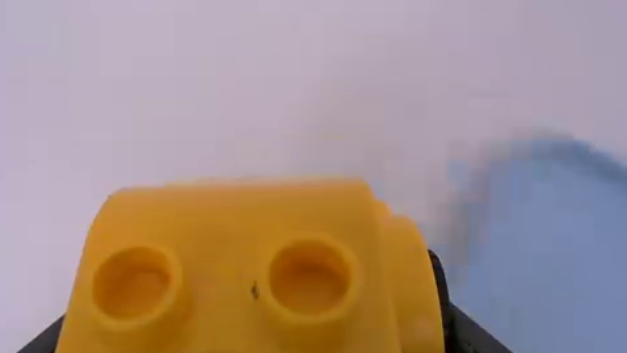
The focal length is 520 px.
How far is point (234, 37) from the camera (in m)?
0.205
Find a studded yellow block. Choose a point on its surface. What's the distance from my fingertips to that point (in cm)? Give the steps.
Where the fingertips would meet: at (263, 334), depth ≈ 9.5 cm
Studded yellow block: at (248, 316), depth ≈ 6.4 cm
Ahead = object depth - fingertip depth = 6.4 - 9.5 = -3.1 cm
Right of the fingertips ≈ -0.2 cm
Down from the fingertips ≈ -1.4 cm
Total distance = √(ahead² + right² + down²) = √((-3.1)² + (-0.2)² + (-1.4)²) = 3.4 cm
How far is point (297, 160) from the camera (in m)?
0.197
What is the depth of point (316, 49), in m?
0.210
